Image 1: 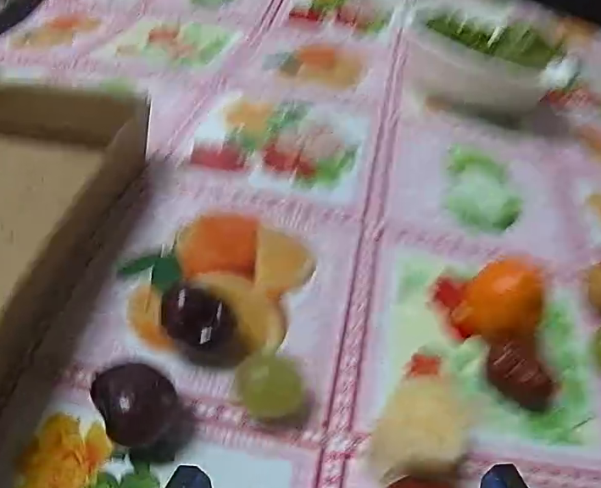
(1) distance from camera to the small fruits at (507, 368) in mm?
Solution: The camera is 183mm from the small fruits at (507, 368).
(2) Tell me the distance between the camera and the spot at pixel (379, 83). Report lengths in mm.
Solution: I'd estimate 396mm.
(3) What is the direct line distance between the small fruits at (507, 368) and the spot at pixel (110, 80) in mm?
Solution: It comes to 324mm.
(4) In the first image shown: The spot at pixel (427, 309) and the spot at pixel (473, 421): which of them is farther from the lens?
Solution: The spot at pixel (427, 309).
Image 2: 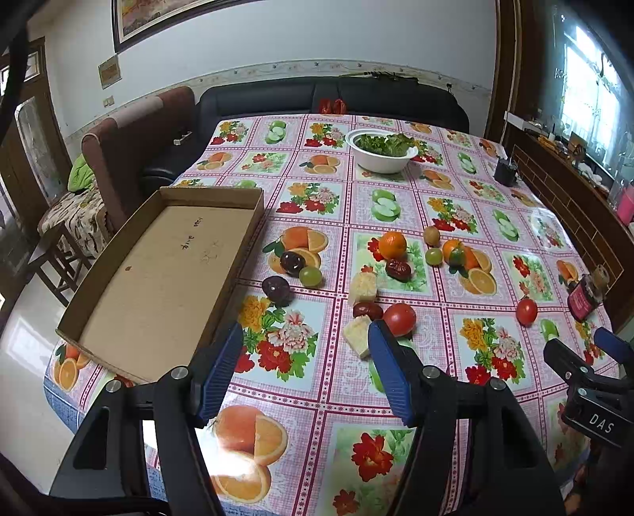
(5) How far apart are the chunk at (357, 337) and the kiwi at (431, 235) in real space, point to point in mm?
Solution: approx 190mm
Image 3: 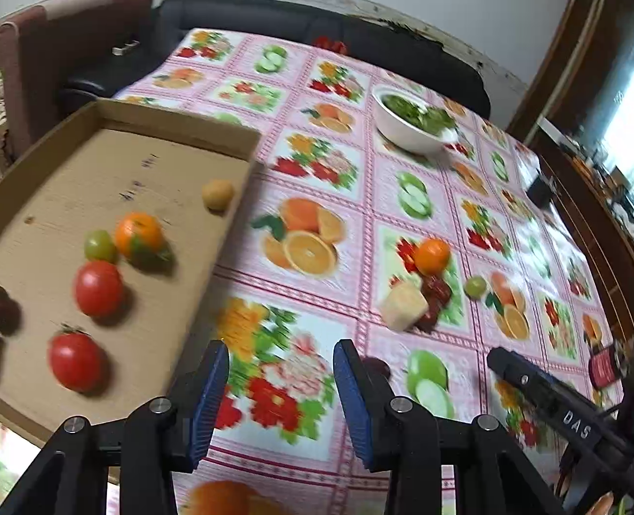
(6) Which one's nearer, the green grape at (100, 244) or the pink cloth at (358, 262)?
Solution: Going with the green grape.
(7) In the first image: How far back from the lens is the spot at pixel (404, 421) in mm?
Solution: Around 153mm.
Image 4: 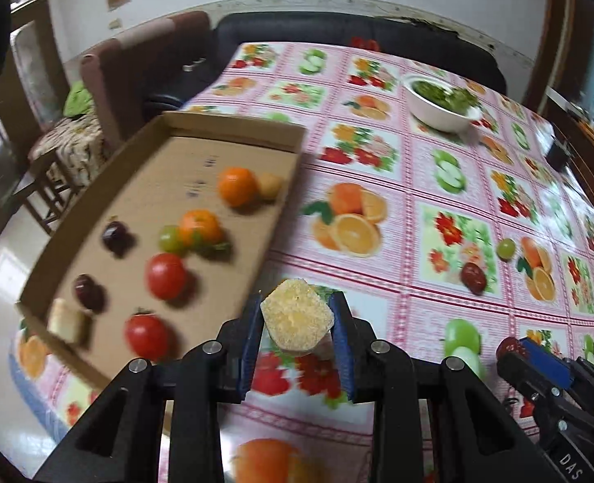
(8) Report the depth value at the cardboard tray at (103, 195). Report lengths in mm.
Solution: It's about 222mm away.
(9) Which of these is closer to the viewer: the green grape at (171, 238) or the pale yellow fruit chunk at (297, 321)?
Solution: The pale yellow fruit chunk is closer.
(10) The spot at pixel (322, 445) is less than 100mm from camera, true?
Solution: No
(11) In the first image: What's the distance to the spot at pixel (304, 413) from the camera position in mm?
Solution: About 176mm.
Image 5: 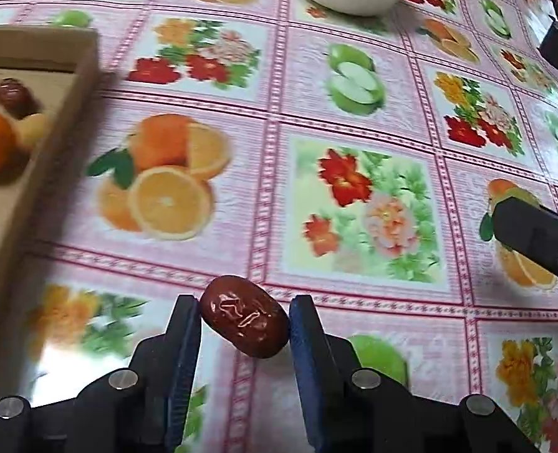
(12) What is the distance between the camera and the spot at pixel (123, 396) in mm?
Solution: I'd estimate 68mm.
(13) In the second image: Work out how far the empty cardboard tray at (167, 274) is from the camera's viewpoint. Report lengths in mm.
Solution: Roughly 282mm.
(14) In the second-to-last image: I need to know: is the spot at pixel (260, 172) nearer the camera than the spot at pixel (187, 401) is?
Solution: No
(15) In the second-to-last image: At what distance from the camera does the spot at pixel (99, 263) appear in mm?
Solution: It's about 189mm away.
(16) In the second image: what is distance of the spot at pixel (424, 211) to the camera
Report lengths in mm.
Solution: It's 367mm away.
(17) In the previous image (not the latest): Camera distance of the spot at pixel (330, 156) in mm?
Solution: Close to 289mm.
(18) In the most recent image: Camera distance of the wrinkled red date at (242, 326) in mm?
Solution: The depth is 115mm.
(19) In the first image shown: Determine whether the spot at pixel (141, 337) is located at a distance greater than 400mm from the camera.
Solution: No
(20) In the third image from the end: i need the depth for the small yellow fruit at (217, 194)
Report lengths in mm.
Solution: 230mm or so.
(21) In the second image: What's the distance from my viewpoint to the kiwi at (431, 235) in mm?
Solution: 303mm, roughly.
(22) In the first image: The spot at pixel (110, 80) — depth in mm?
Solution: 354mm from the camera.
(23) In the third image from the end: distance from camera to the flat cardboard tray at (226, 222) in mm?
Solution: Approximately 192mm.
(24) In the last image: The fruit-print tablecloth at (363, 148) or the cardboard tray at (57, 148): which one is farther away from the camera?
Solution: Probably the fruit-print tablecloth.
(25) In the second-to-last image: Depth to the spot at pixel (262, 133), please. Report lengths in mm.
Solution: About 277mm from the camera.
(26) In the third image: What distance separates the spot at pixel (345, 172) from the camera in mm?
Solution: It's roughly 339mm from the lens.
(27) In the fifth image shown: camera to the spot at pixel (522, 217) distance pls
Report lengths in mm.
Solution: 129mm from the camera.
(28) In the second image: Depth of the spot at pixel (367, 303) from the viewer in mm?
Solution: About 234mm.
